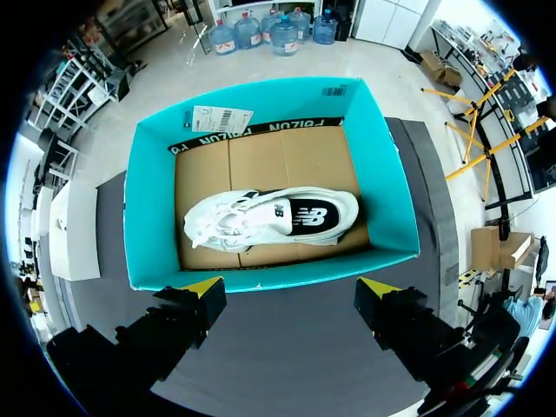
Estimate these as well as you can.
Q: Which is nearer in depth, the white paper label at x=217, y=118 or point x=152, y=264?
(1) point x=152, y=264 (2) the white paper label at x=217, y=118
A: 1
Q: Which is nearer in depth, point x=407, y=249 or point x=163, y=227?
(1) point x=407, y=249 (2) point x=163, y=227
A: 1
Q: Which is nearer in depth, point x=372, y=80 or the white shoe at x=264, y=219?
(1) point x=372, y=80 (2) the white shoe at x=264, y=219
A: 2
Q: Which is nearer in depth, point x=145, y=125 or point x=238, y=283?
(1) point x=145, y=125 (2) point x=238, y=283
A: 2
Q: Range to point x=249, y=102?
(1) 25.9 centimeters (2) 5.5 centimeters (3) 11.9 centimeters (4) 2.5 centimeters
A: 1
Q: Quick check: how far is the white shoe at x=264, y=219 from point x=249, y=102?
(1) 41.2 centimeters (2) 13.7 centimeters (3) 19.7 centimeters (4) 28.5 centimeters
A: 3
